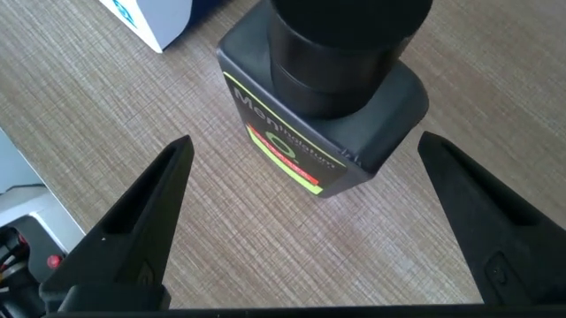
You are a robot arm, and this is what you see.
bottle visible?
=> yes
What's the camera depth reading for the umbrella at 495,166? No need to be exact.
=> not in this picture
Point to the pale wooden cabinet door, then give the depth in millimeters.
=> can't see any pale wooden cabinet door
